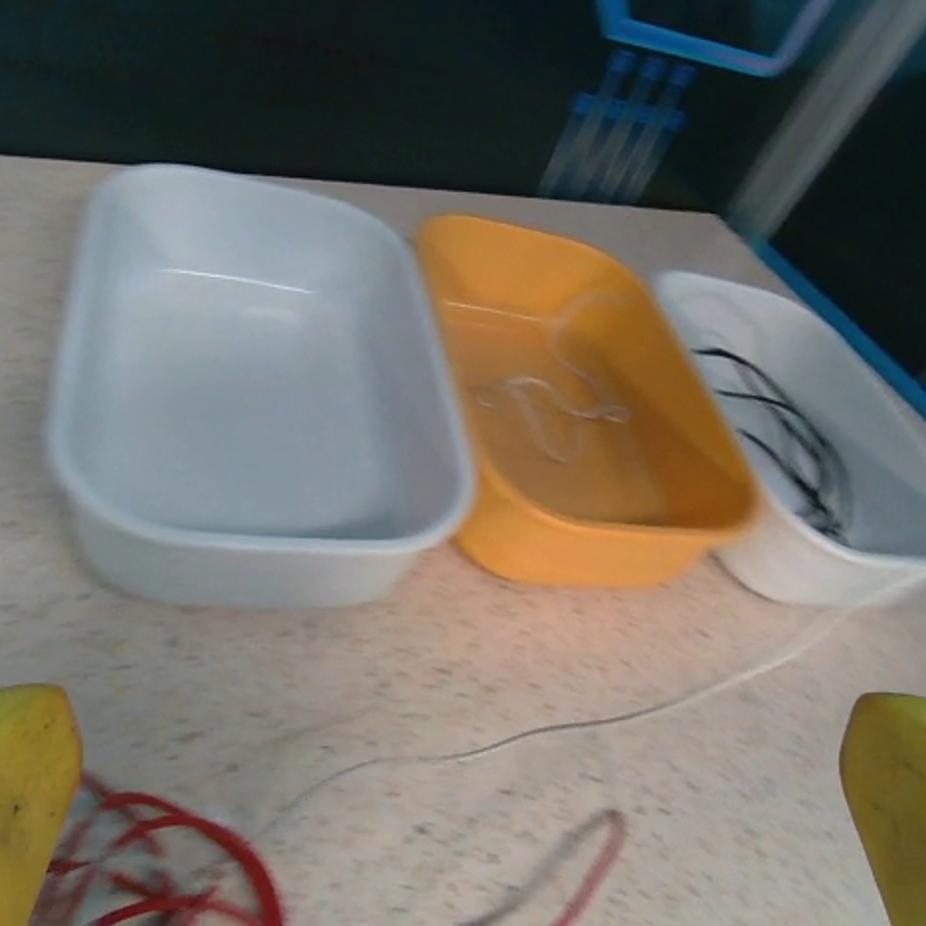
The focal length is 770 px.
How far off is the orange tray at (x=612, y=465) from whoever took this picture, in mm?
around 463 mm
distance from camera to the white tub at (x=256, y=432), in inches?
around 15.1 in
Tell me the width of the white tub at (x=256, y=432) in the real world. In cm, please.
around 16.2 cm
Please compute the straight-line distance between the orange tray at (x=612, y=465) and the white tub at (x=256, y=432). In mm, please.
around 210 mm
